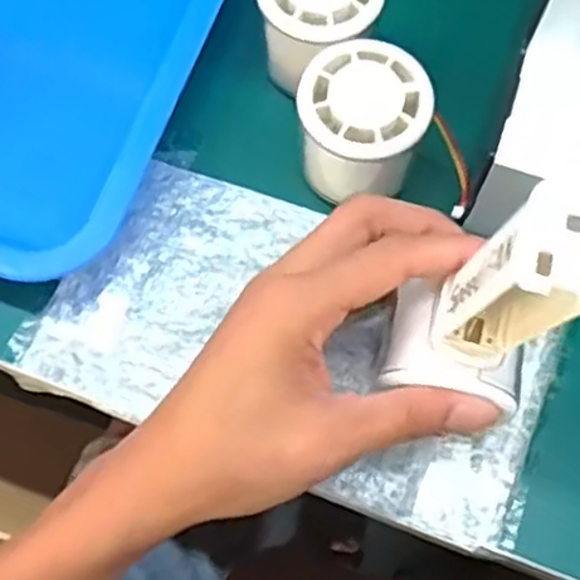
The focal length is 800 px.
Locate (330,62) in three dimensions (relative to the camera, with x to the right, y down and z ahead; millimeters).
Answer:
(18, -99, 349)

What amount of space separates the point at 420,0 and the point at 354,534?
0.788 metres

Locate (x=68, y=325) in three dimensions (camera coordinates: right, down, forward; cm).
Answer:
(-9.9, 1.6, 36.3)

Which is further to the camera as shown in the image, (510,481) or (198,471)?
(510,481)

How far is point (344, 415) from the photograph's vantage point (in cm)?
28.6

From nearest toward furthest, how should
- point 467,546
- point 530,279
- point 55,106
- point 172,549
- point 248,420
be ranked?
point 530,279
point 248,420
point 467,546
point 55,106
point 172,549

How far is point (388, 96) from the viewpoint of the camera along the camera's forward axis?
34.3 centimetres

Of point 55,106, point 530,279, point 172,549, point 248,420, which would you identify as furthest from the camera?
point 172,549

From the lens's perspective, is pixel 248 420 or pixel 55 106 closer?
pixel 248 420

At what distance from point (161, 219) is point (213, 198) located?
2.7cm

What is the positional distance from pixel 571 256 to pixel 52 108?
0.339 meters

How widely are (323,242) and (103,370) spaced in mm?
119

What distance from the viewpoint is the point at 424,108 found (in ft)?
1.118

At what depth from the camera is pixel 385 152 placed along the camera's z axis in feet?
1.110

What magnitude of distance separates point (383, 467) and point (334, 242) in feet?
0.332

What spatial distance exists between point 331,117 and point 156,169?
3.78 inches

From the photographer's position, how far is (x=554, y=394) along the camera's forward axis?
356 mm

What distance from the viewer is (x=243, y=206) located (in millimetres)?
385

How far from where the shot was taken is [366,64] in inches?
13.74

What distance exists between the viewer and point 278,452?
0.283 m

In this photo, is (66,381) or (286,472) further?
(66,381)

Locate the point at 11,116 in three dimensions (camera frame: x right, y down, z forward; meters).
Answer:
(-0.153, -0.096, 0.449)

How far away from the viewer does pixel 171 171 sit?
1.279 ft
